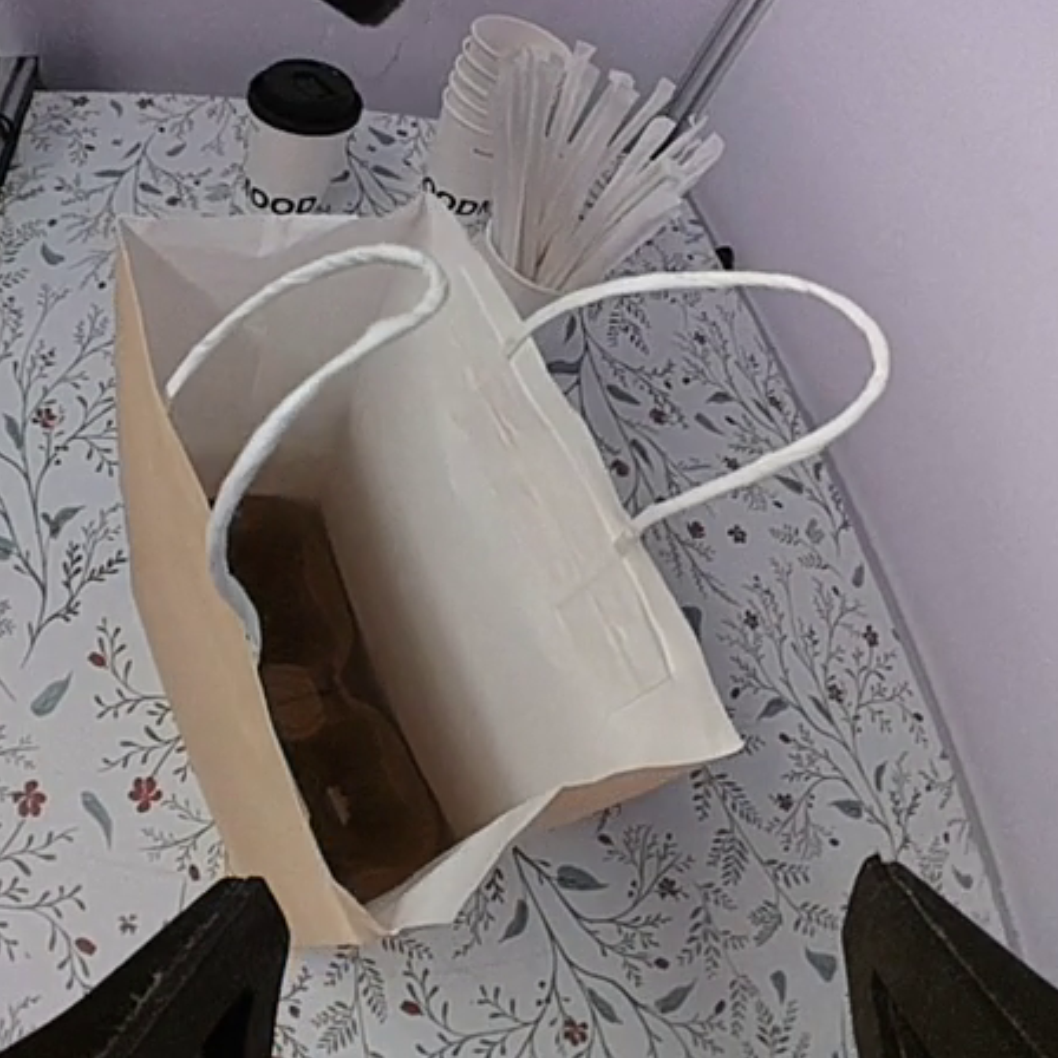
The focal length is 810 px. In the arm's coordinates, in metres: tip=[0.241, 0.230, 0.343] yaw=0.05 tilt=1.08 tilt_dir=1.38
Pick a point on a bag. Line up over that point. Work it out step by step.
Bag: at (501, 563)
Where the gripper would land: (300, 958)
Offset right in the picture: about 0.037 m
Offset up in the picture: about 0.130 m
Picture right, in the arm's axes = (cos(yaw), sin(yaw)) = (cos(0.05), sin(0.05)) = (0.999, 0.050)
Picture up, in the arm's axes = (-sin(yaw), cos(yaw)) = (-0.050, 0.999)
Move = offset right * picture right + offset up * picture up = 0.037 * (0.999, 0.050) + 0.130 * (-0.050, 0.999) = (0.030, 0.132) m
Goal = tip + move = (0.241, 0.230) + (0.030, 0.132) = (0.271, 0.362) m
Length of the move = sqrt(0.030^2 + 0.132^2) = 0.135 m
Lined up to begin with (within 0.02 m)? 0.135 >= 0.02, so no
